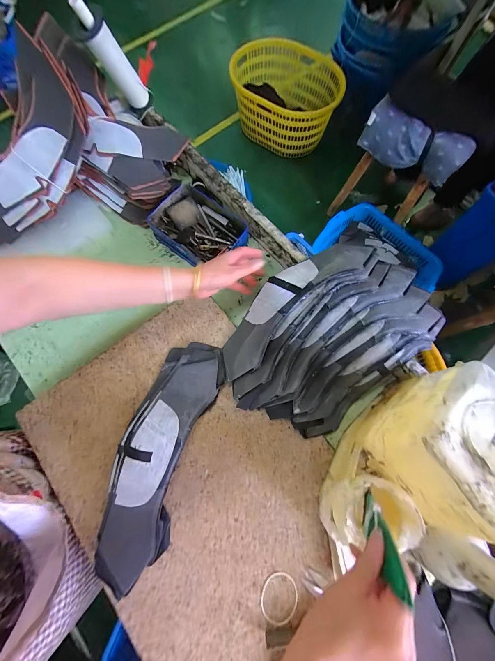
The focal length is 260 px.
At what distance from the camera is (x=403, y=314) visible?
1.361 ft

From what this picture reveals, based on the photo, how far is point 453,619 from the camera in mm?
343

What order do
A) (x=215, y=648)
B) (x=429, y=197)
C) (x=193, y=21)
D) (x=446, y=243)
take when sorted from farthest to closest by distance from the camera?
(x=193, y=21)
(x=429, y=197)
(x=446, y=243)
(x=215, y=648)

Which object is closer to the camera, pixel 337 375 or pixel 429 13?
pixel 337 375

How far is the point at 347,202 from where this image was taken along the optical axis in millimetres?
1455

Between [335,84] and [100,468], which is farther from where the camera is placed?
[335,84]

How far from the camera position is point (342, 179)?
132.7 cm

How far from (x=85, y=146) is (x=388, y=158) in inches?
43.19

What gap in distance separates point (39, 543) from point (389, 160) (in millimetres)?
1435

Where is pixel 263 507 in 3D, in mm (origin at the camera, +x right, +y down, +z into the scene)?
(25, 274, 399)

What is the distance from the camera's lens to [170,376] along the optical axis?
0.438 m

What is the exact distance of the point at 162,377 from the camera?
44.5 centimetres

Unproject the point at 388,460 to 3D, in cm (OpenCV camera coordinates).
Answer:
(18.2, 16.8, 33.3)

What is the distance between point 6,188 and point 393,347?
71.3cm

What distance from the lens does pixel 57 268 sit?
0.305m

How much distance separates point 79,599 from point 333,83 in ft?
7.422

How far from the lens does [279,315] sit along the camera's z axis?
40.8 cm

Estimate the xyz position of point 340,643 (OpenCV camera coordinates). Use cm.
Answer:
(7.7, 25.9, 21.3)

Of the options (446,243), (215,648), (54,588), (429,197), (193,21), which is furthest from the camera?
(193,21)

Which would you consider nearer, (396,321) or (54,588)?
(54,588)

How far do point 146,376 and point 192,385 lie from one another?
0.090 meters

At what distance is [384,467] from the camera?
343 millimetres

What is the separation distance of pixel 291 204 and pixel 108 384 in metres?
1.349
